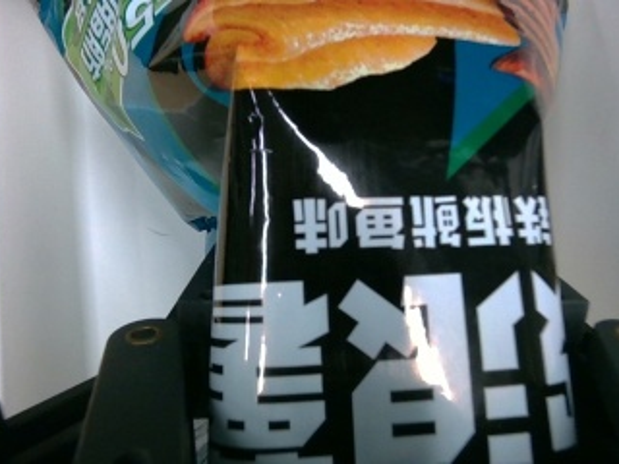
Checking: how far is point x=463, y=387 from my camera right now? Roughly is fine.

approx. 0.06 meters

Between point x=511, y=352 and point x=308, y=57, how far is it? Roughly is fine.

approx. 0.05 meters

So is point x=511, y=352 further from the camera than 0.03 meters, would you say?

yes

